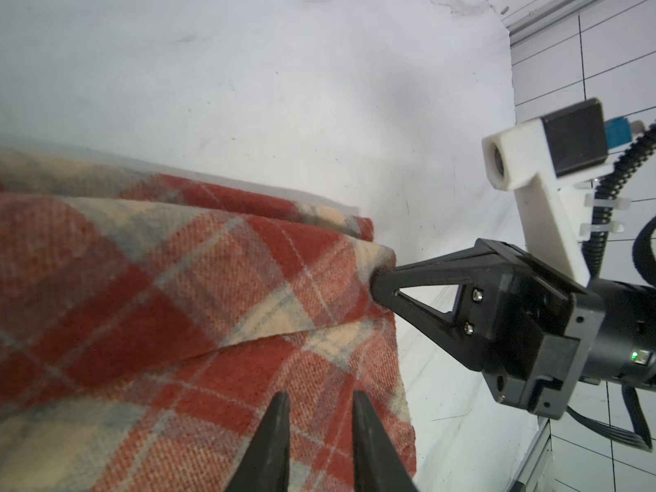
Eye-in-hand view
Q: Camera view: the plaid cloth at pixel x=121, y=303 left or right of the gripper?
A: Left, no doubt.
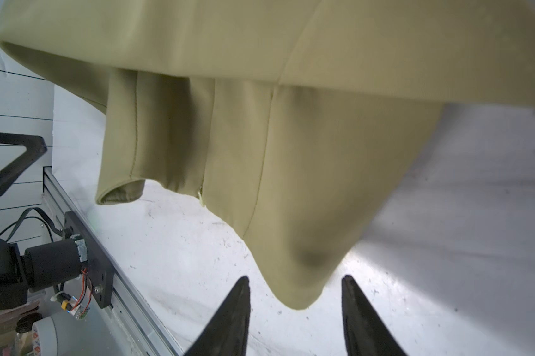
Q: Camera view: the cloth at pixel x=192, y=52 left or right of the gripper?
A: Left, no doubt.
